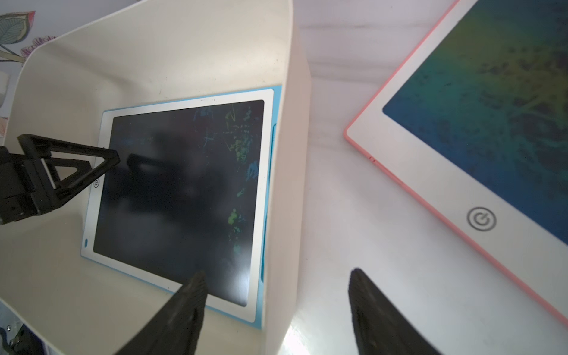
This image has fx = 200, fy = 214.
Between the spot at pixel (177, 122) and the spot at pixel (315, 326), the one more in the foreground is the spot at pixel (315, 326).
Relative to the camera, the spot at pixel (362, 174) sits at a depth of 154 mm.
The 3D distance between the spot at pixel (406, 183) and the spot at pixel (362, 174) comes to 29 mm.
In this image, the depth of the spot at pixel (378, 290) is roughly 78 mm.
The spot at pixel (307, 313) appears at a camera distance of 159 mm.
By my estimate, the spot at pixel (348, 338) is 147 mm from the camera.
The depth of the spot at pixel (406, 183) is 141 mm.
